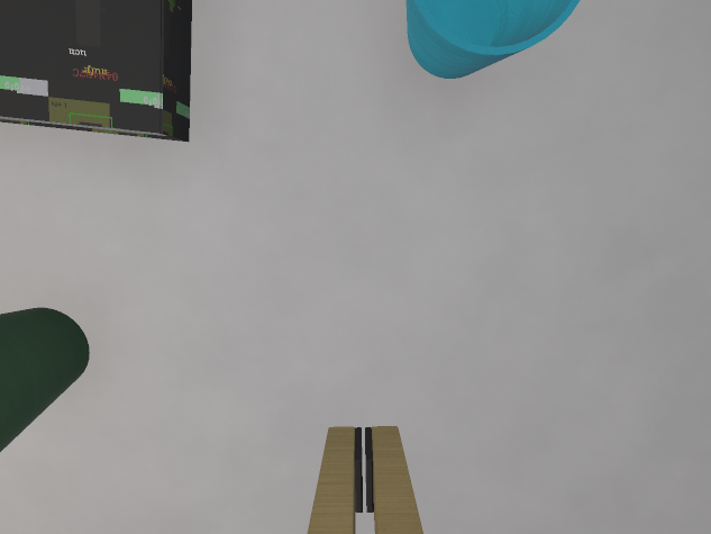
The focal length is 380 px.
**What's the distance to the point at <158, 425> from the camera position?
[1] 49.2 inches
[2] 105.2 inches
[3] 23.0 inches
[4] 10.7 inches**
[4]

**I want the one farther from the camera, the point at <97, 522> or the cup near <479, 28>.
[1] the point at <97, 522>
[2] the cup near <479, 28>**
[1]

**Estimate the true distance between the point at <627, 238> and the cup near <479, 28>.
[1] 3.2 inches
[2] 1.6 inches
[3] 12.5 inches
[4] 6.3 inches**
[4]

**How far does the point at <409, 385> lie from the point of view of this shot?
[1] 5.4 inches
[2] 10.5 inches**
[2]

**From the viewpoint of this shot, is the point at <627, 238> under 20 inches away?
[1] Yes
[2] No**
[1]

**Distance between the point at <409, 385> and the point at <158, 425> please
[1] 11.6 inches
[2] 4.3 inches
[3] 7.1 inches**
[3]

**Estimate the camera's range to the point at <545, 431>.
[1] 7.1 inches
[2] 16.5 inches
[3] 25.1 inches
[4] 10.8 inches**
[4]

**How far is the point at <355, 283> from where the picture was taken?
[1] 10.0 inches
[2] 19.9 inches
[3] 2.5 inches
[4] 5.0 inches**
[1]

